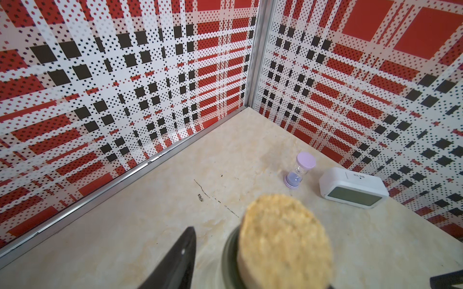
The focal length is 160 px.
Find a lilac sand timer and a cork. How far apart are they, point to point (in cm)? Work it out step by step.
Lilac sand timer: pixel (306, 163), depth ≈ 37.9 cm
Cork: pixel (283, 262), depth ≈ 5.2 cm
Offset across the image ≈ 15.3 cm
Depth offset = 37.9 − 5.2 = 32.7 cm
Straight-line distance = √(offset across the image² + depth offset²) = √(15.3² + 32.7²) = 36.1 cm
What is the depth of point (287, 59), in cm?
53.0
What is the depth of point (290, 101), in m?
0.592
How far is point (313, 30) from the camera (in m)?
0.445
